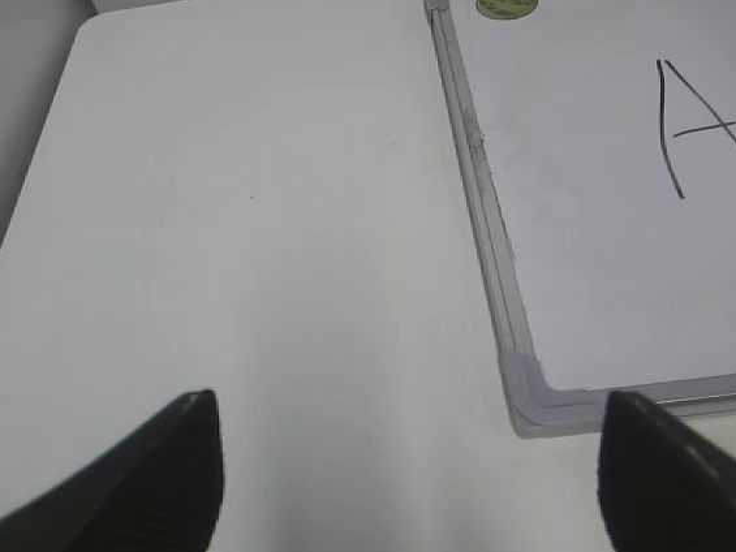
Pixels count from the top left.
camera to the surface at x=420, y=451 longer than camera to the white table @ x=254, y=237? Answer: No.
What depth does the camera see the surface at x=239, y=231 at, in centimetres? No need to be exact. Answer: 41cm.
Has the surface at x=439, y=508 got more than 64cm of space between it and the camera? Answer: No.
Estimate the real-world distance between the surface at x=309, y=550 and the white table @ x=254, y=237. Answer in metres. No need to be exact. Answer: 0.19m.
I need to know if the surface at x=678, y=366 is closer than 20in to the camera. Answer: Yes.
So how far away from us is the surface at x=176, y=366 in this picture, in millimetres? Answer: 355mm.
